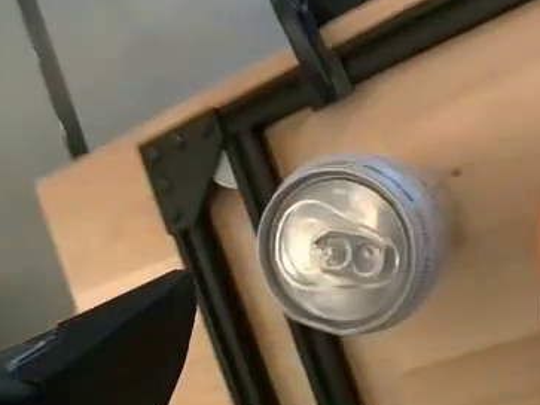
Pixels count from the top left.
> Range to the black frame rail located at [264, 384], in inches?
Looks like 12.0in.
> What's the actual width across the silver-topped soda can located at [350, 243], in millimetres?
Maybe 54mm.
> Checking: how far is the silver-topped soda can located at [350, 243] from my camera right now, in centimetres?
I'd say 14.4cm.
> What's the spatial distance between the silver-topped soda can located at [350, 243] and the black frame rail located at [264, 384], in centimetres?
My estimate is 19.3cm.
